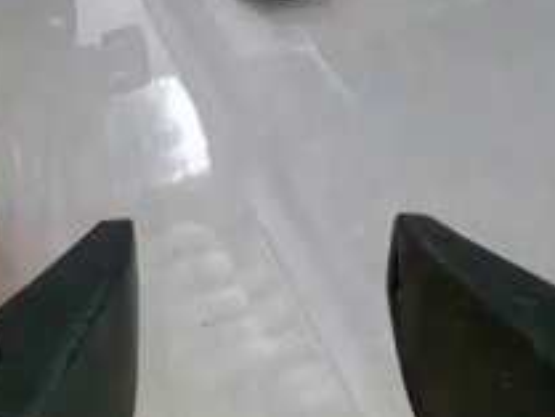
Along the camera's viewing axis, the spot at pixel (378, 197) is 30 centimeters out.
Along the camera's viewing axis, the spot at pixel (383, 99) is 33 centimeters out.
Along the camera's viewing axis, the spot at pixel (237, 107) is 34 centimeters out.
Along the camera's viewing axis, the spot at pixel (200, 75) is 35 centimeters out.
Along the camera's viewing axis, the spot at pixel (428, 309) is 10 centimeters out.
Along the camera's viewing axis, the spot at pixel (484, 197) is 29 centimeters out.
